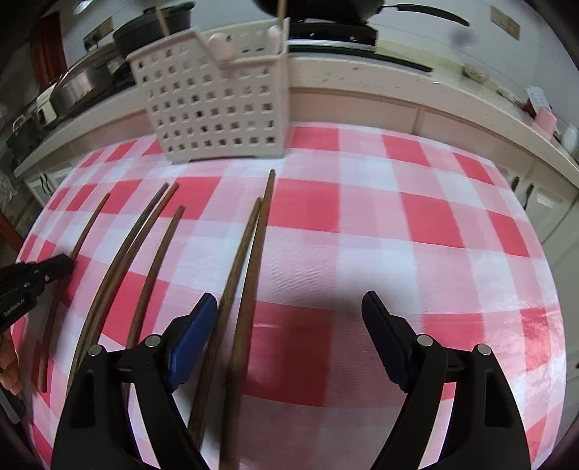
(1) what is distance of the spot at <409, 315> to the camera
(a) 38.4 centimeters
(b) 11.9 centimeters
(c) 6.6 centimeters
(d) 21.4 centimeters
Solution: (b)
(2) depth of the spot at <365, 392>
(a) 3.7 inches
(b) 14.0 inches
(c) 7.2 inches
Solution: (a)
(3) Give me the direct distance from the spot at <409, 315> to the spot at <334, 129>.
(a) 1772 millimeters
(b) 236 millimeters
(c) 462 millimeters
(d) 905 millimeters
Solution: (b)
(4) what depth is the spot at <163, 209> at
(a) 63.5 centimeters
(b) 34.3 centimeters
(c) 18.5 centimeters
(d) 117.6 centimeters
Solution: (c)
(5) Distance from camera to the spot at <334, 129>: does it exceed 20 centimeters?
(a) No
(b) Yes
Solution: (b)
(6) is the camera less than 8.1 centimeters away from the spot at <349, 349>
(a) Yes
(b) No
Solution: (b)
